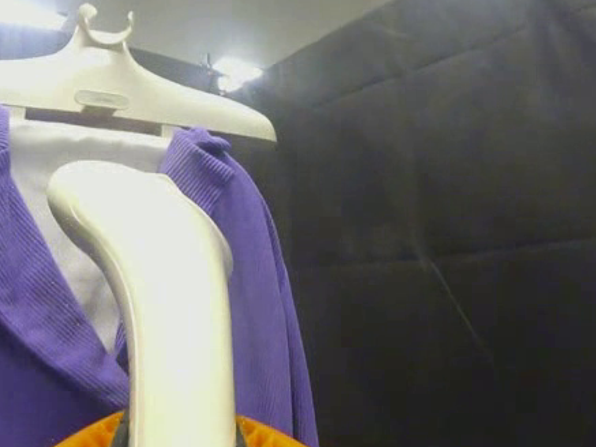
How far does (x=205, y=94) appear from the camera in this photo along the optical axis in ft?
1.442

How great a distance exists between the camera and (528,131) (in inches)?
24.84

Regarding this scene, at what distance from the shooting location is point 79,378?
23.5 cm

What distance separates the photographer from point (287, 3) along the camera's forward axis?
8.058 ft

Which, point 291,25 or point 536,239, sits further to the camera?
point 291,25

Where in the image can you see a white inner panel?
(41, 157)

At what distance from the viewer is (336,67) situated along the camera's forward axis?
3.165 ft

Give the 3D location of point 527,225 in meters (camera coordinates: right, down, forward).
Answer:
(0.355, 0.003, 0.620)

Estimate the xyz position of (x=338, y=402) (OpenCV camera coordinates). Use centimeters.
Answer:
(9.7, 39.0, 80.0)

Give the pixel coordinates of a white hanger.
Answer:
[85, 81]

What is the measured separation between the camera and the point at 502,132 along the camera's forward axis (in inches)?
26.27

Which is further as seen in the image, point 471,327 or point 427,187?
point 427,187

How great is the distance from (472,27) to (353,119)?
335mm

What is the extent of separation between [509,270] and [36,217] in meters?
0.630

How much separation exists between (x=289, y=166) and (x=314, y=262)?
265mm

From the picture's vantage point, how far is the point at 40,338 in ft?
0.748

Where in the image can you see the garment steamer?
[167,329]

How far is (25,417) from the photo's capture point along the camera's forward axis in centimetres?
22.8

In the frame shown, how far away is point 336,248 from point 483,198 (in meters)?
0.319

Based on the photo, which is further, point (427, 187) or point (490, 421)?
point (427, 187)
